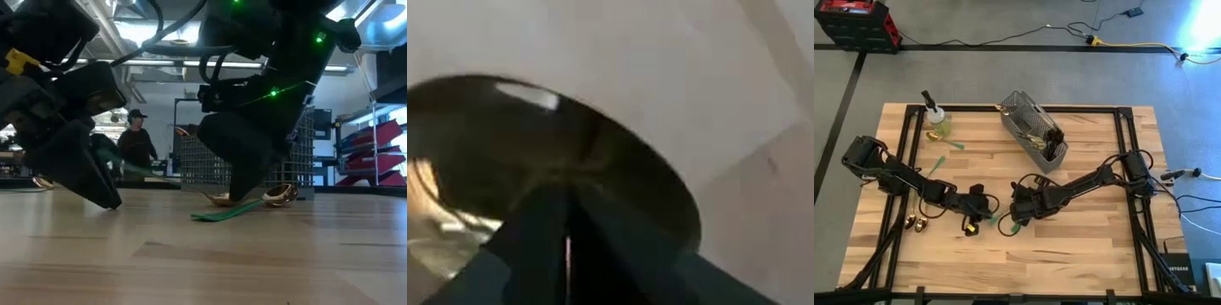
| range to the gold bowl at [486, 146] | 0.104 meters |
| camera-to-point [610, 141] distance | 0.114 meters |
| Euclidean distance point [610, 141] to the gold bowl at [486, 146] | 0.025 meters |
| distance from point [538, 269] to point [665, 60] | 0.074 meters |
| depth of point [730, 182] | 0.134 meters |
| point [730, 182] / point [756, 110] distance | 0.019 meters |
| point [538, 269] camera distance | 0.069 meters |
